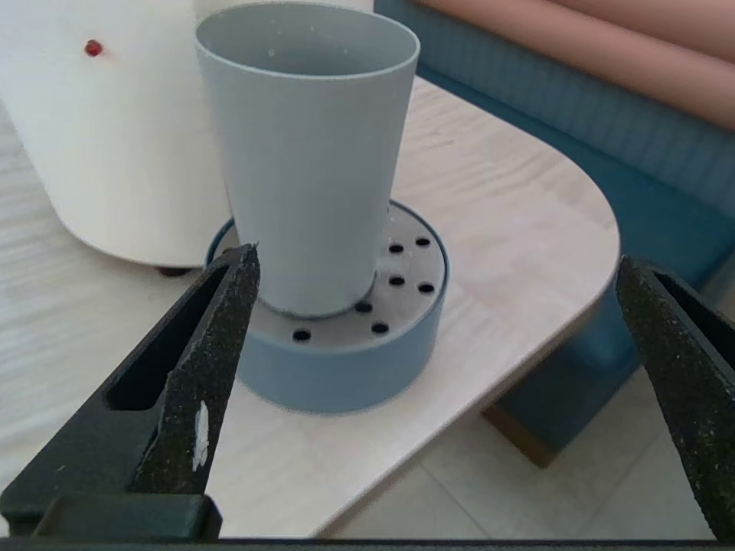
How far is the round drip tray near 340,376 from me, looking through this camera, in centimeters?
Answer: Approx. 21.7 centimeters
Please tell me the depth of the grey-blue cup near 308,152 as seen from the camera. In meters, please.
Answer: Approx. 0.165 meters
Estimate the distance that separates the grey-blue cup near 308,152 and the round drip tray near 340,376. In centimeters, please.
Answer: Approx. 9.9 centimeters
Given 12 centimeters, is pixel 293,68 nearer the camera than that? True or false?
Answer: False
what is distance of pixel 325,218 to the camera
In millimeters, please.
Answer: Approx. 185 millimeters
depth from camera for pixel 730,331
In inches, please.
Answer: Approx. 3.8 inches
